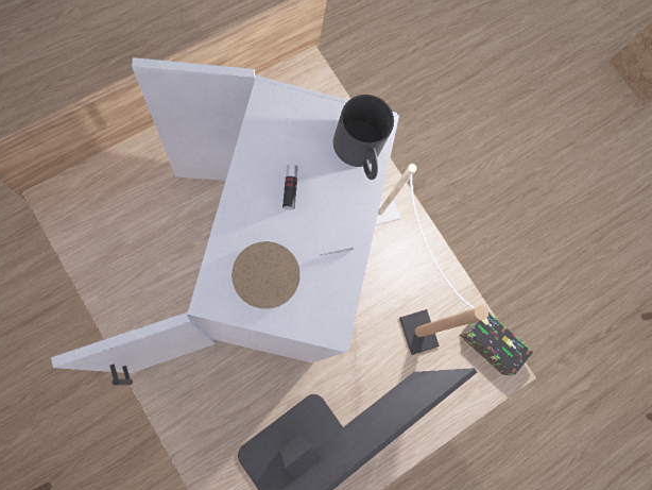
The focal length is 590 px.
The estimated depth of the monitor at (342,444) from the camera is 3.3 feet.
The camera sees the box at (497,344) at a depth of 4.3 feet.
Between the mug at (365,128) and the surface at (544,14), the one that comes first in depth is the mug at (365,128).
